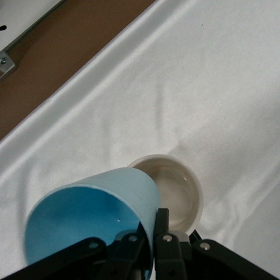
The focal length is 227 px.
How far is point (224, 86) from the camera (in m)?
0.342
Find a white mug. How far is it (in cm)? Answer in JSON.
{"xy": [179, 189], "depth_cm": 31.3}
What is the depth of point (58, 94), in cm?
34.4
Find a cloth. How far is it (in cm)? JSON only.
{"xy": [244, 87], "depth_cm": 33.9}
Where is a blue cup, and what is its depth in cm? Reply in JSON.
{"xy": [92, 218], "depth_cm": 18.6}
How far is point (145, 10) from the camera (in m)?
0.358
